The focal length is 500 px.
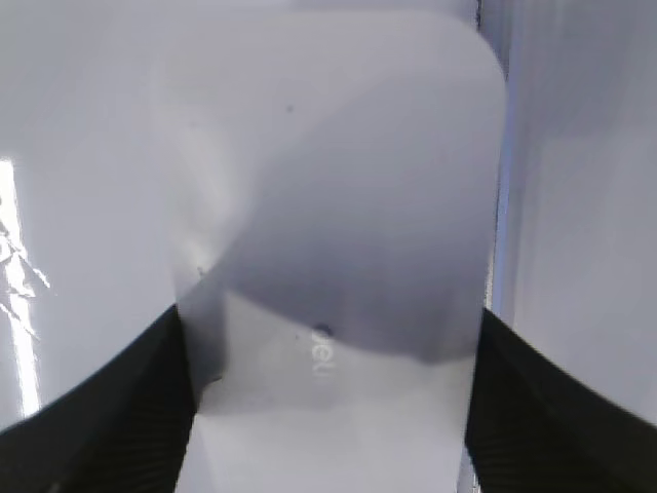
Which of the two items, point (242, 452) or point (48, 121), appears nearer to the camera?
point (242, 452)

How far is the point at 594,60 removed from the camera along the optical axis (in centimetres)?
22.4

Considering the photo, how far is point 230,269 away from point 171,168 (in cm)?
2.2

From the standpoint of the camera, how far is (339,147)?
8.8 cm

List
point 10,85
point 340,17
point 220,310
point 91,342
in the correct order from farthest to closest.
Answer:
point 91,342 → point 10,85 → point 220,310 → point 340,17

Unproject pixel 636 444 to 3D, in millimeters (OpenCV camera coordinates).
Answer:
(40, 28, 65)

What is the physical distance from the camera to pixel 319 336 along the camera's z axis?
0.339 feet

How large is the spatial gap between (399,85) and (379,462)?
85mm

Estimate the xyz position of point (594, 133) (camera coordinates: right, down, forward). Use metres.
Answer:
(0.120, -0.043, 0.231)

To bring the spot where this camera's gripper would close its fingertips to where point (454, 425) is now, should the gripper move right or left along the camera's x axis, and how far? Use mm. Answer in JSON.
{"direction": "right", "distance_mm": 28}

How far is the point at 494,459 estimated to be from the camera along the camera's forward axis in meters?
0.09

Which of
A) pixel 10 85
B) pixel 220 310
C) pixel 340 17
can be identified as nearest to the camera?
pixel 340 17

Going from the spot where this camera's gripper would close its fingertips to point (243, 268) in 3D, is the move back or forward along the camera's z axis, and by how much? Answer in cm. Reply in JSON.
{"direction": "back", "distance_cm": 2.3}

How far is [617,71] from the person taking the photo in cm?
22.5

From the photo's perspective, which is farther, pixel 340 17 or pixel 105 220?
pixel 105 220

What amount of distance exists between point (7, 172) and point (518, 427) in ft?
0.79

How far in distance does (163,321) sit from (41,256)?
170mm

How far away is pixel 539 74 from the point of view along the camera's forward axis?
0.23 metres

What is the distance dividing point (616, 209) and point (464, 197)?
0.18 m

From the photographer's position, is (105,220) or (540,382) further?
(105,220)

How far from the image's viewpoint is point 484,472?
0.10 metres

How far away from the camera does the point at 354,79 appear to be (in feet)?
0.28

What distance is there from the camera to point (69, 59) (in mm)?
220

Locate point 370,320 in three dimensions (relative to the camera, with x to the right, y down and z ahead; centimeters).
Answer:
(0.8, 1.9, 10.1)

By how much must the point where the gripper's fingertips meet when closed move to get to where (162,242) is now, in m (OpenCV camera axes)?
(-0.078, -0.018, 0.118)

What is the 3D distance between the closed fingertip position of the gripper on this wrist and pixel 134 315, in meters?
0.16

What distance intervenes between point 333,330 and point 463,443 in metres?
0.04
